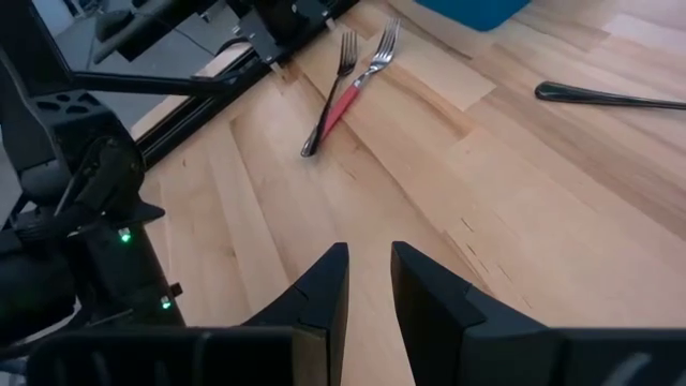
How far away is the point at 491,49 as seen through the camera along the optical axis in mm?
361

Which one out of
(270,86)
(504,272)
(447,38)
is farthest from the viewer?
(270,86)

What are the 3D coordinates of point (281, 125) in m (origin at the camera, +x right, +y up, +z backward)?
(-0.078, 0.092, -0.461)

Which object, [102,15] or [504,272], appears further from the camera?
[102,15]

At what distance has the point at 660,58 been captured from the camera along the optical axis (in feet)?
0.903

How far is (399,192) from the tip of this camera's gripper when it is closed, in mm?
220

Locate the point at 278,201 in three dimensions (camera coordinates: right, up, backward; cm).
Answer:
(-7.0, -0.7, -39.2)

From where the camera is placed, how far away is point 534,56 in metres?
0.333

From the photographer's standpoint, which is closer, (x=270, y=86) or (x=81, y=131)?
(x=81, y=131)

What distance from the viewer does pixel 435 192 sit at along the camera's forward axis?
1.005ft

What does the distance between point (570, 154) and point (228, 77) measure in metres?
0.479

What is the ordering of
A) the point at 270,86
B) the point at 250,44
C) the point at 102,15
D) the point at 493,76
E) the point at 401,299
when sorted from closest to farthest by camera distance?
the point at 401,299 < the point at 493,76 < the point at 270,86 < the point at 250,44 < the point at 102,15

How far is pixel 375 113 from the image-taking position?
39.2 cm

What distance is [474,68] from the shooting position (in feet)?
1.181

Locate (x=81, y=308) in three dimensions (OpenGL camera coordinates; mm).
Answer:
(-167, -73, -222)

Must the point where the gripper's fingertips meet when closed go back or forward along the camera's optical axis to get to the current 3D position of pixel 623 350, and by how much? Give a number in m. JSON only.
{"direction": "back", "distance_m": 0.075}

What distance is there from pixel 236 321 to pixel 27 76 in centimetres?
24.8

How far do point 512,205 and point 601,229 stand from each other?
0.058m

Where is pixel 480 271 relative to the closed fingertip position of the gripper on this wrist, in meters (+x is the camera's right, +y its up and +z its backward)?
(0.093, -0.038, -0.146)

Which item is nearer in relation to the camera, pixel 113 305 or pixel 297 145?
pixel 113 305

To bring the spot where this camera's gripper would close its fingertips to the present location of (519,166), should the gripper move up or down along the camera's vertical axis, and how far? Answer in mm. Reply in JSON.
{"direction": "up", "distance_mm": 42}

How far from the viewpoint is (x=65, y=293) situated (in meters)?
0.209

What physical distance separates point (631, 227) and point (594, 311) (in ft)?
0.206

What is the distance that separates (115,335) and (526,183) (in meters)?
0.294

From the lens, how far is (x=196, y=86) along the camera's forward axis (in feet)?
1.733

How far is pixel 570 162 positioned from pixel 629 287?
99mm

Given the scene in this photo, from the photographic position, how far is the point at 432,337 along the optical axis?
7.6cm
